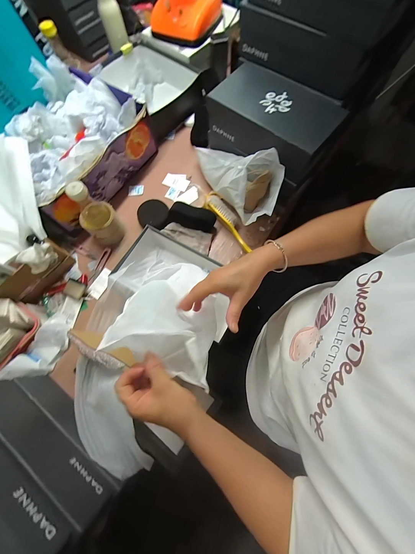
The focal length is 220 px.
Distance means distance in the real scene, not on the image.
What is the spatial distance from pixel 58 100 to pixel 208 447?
0.897 metres

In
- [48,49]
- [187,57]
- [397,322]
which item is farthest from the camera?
[187,57]

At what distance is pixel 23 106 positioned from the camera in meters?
0.596

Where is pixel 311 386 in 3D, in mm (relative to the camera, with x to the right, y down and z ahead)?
(122, 129, 263)

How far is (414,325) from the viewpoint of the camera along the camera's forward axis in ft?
0.634

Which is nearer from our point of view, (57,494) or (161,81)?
(57,494)

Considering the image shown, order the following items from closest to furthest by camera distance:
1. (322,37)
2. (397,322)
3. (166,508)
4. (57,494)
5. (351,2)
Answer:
(397,322), (57,494), (351,2), (322,37), (166,508)

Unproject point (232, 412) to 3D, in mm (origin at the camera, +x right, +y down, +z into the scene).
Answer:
(51, 278, 458)

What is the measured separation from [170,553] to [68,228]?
1634 mm

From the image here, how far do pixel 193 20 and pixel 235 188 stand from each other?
0.577 meters

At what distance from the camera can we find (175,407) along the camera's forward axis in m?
0.294

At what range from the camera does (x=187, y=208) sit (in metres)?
0.585

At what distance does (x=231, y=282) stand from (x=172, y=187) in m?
0.464

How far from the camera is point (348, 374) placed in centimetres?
23.2

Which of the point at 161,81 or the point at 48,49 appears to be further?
the point at 161,81

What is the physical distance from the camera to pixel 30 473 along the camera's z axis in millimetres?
316

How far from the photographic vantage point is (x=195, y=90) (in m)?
0.735

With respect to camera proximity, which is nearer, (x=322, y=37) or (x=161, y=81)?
(x=322, y=37)

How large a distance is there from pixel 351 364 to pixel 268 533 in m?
0.234

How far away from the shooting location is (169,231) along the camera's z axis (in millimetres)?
620

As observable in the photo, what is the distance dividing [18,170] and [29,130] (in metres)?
0.147

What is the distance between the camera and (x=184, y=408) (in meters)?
0.298

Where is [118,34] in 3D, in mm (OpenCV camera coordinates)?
(-292, -800, 738)
